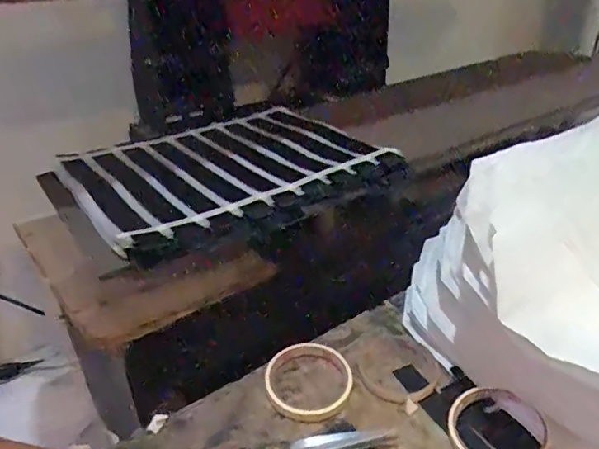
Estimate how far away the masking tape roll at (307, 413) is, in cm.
52.9
